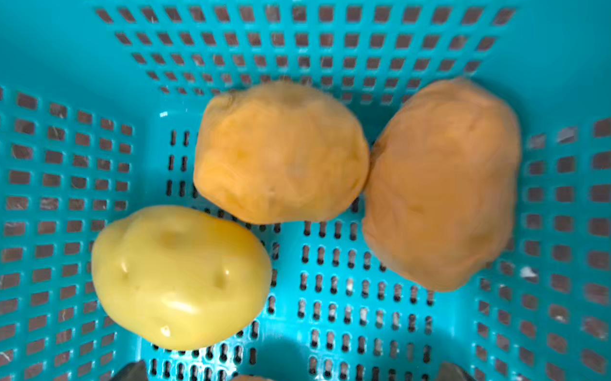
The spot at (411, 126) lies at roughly 0.15 m from the camera.
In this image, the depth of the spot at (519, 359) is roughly 0.15 m.
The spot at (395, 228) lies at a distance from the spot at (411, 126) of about 0.04 m.
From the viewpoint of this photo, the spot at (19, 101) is 0.13 m away.
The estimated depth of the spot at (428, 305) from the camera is 0.19 m.
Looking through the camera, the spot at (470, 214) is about 0.13 m away.
